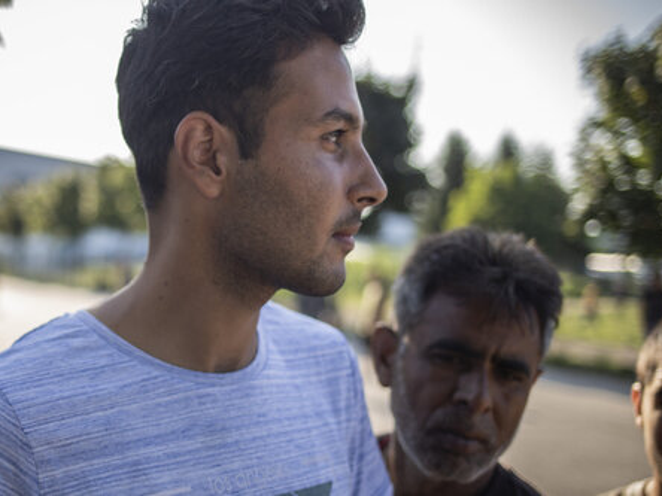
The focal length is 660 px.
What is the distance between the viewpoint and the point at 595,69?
9.58 feet

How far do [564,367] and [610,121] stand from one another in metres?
11.2

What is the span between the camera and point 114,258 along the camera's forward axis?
138ft

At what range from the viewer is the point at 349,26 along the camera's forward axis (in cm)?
147

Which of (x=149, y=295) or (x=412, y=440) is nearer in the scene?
(x=149, y=295)

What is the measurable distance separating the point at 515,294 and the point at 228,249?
3.75ft

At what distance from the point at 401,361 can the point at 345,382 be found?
1.68 feet

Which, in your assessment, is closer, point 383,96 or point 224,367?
point 224,367

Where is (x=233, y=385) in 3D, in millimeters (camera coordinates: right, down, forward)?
(-211, 296, 1408)

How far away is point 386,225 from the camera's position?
32967 millimetres

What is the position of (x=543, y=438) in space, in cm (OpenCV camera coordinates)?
(244, 221, 790)

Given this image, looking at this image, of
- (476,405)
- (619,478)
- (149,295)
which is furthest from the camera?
(619,478)

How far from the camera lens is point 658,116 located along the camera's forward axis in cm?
223

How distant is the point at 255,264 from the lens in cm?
137

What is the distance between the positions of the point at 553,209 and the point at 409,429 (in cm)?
2568

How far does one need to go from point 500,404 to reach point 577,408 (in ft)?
26.7

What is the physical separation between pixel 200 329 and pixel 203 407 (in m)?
0.17

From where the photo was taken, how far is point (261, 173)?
1.36 m

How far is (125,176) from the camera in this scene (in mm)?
36776

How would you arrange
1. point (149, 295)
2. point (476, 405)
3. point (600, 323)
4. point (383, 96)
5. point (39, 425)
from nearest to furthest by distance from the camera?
point (39, 425) < point (149, 295) < point (476, 405) < point (600, 323) < point (383, 96)

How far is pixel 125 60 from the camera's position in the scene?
1487 mm

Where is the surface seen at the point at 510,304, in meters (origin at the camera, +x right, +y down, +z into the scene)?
(0.57, 0.18, 2.16)
